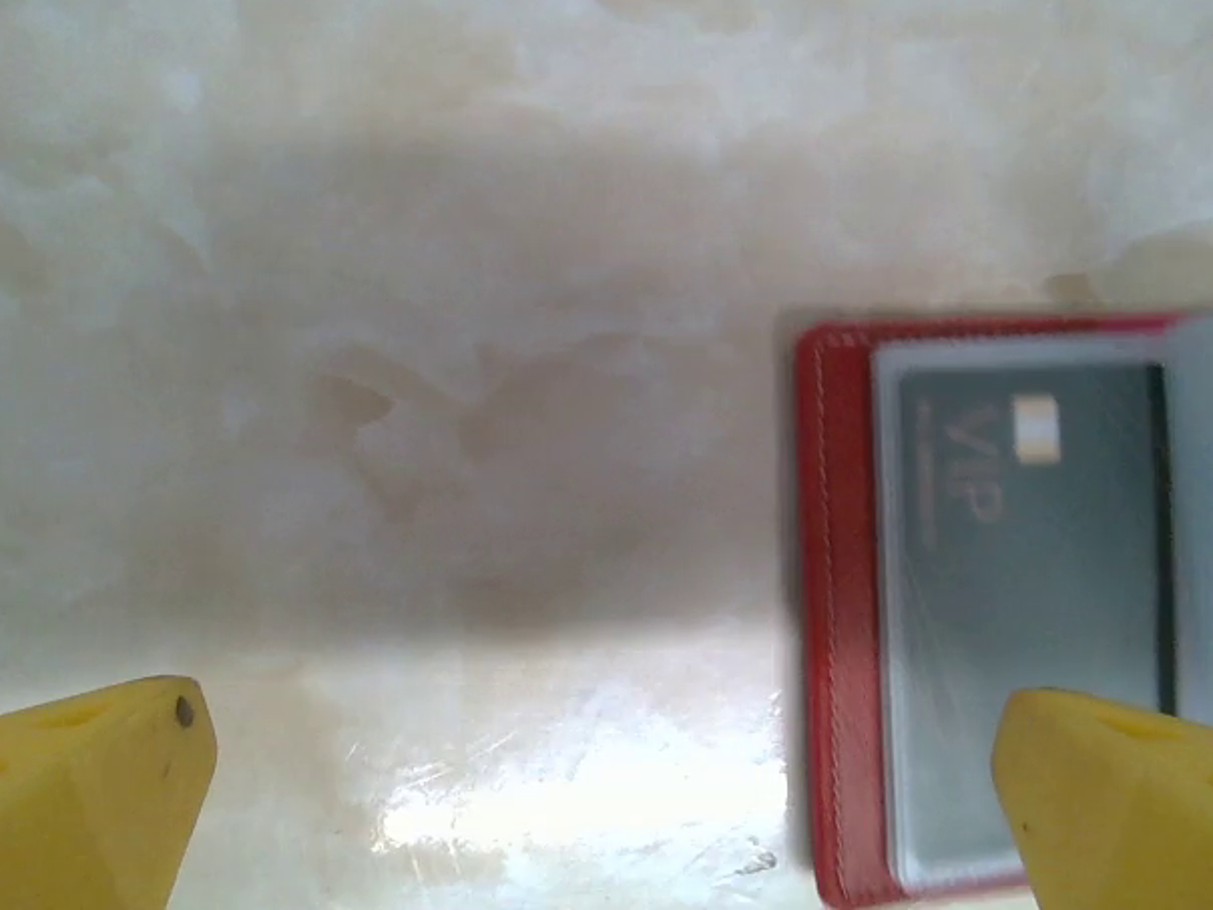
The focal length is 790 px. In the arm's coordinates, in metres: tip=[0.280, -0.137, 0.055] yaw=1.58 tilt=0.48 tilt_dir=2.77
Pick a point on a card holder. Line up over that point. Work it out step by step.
Card holder: at (842, 609)
Where the gripper would land: (556, 630)
Error right in the image ~ 0.050 m
Error up in the image ~ 0.003 m
Image right, in the arm's axes = (cos(yaw), sin(yaw)) = (cos(1.58), sin(1.58)) = (-0.009, 1.000)
Image up, in the arm's axes = (-sin(yaw), cos(yaw)) = (-1.000, -0.009)
Move = error right * image right + error up * image up = 0.050 * (-0.009, 1.000) + 0.003 * (-1.000, -0.009) = (-0.003, 0.050) m
New position = tip + move = (0.280, -0.137) + (-0.003, 0.050) = (0.277, -0.087) m
Length of the move = sqrt((-0.003)**2 + 0.050**2) = 0.050 m
Lined up before the move (within 0.02 m)? 0.050 >= 0.02, so no
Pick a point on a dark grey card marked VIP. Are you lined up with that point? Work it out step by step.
Dark grey card marked VIP: at (1021, 549)
Where the gripper would land: (556, 630)
Error right in the image ~ 0.081 m
Error up in the image ~ 0.013 m
Image right, in the arm's axes = (cos(yaw), sin(yaw)) = (cos(1.58), sin(1.58)) = (-0.009, 1.000)
Image up, in the arm's axes = (-sin(yaw), cos(yaw)) = (-1.000, -0.009)
Move = error right * image right + error up * image up = 0.081 * (-0.009, 1.000) + 0.013 * (-1.000, -0.009) = (-0.014, 0.081) m
New position = tip + move = (0.280, -0.137) + (-0.014, 0.081) = (0.266, -0.056) m
Length of the move = sqrt((-0.014)**2 + 0.081**2) = 0.082 m
Lined up (within 0.02 m)? 0.082 >= 0.02, so no
